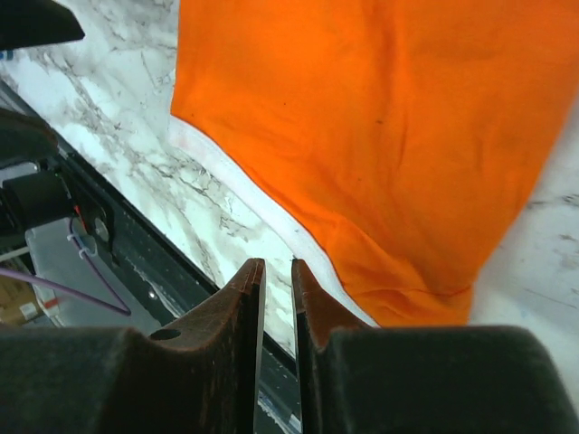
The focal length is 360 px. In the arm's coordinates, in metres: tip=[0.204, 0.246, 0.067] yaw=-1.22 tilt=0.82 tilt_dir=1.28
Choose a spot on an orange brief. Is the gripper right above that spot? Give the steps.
Orange brief: pixel (399, 122)
Where the gripper would land: (332, 233)
Offset right in the picture ≈ 0.029 m
Offset up in the picture ≈ 0.055 m
Picture right, in the arm's axes = (cos(yaw), sin(yaw)) = (cos(-1.22), sin(-1.22)) = (0.344, -0.939)
Picture up, in the arm's axes = (-sin(yaw), cos(yaw)) = (0.939, 0.344)
Move = offset right × picture right + offset up × picture up = 0.029 × (0.344, -0.939) + 0.055 × (0.939, 0.344) = (0.062, -0.008) m
Target = tip + move = (0.204, 0.246) + (0.062, -0.008) = (0.266, 0.238) m
Distance to move = √(0.062² + (-0.008)²) = 0.063 m
Lined up (within 0.02 m)? 0.063 ≥ 0.02, so no
